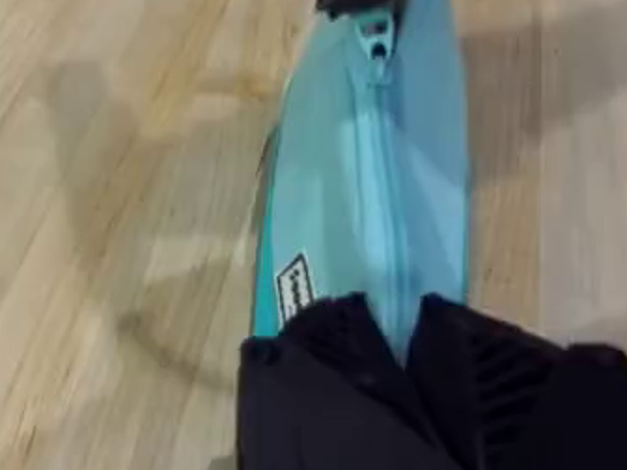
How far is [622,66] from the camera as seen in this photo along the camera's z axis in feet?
1.34

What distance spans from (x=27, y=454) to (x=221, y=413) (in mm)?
77

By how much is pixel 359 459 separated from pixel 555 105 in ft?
0.99

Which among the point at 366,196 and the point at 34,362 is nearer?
the point at 366,196

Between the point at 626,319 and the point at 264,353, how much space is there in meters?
0.21

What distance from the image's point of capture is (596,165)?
1.196 feet

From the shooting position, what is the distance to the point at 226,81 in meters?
0.37

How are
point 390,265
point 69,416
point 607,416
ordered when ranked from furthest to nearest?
point 69,416 → point 390,265 → point 607,416

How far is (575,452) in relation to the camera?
0.14 metres

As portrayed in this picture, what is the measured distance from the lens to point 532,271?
32.3 cm

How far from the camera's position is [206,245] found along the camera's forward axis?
31.0 cm

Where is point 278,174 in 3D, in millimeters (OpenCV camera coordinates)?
(-13, -21, 243)

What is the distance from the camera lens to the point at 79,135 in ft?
1.11

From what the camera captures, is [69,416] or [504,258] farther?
[504,258]

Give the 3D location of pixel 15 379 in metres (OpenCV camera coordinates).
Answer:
(-0.121, 0.059, 0.263)

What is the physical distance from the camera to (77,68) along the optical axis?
1.196 ft

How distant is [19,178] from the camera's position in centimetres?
31.9

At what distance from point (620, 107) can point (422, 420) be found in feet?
0.98

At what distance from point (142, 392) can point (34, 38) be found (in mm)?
225

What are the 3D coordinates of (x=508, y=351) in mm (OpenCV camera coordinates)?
(46, 28, 170)

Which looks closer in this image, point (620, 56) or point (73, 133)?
point (73, 133)

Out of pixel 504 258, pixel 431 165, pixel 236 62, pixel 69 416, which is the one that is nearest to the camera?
pixel 431 165
